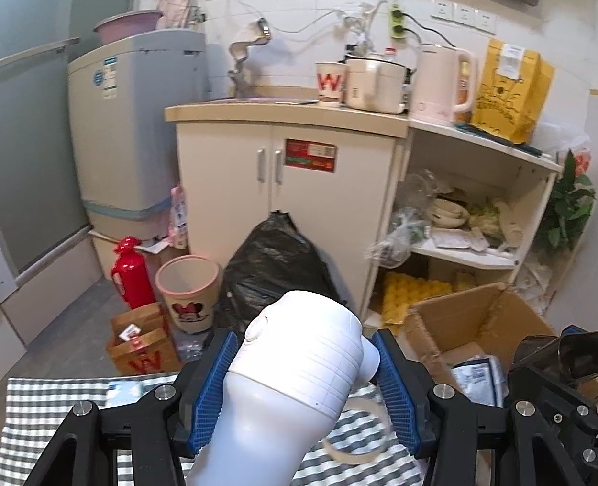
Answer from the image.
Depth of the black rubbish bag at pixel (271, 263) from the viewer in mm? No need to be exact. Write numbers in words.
eight hundred forty-six millimetres

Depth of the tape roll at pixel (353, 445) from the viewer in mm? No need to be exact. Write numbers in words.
two hundred eighty-six millimetres

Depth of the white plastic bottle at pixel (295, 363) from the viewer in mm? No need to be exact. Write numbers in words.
eighty-two millimetres

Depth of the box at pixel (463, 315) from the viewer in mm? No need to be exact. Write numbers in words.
four hundred seventeen millimetres

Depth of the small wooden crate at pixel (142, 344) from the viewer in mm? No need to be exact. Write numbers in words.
seven hundred twenty-four millimetres

